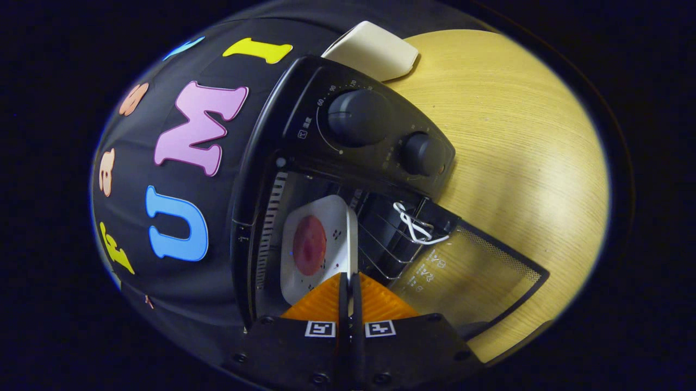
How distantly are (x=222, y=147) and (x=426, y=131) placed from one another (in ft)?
2.014

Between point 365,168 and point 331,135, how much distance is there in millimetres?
35

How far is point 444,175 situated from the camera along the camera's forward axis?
0.170 meters

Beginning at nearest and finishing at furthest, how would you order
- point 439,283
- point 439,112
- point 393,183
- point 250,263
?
point 250,263
point 393,183
point 439,283
point 439,112

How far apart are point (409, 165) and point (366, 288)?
108 millimetres

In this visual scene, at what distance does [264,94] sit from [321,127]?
0.608 meters

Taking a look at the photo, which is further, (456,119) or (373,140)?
(456,119)

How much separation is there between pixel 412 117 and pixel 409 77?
26.9 cm

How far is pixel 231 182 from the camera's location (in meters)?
0.508

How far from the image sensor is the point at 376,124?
0.294 feet

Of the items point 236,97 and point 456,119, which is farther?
point 236,97

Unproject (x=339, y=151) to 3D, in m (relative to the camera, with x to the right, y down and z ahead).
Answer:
(-0.008, -0.034, 0.100)

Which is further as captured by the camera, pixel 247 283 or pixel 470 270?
pixel 470 270

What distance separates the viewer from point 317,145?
9.1cm

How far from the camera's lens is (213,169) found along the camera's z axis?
46.0 cm

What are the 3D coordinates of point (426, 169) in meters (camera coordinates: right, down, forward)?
(0.056, -0.029, 0.125)

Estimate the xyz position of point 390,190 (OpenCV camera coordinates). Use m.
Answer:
(0.031, -0.011, 0.141)

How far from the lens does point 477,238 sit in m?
0.147

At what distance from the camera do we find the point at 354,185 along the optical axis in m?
0.122

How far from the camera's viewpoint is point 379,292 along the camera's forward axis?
10.5 cm

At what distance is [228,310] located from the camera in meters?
0.548

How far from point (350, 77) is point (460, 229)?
0.187m

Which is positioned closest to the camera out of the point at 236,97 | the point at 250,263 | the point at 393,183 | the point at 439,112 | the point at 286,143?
the point at 286,143
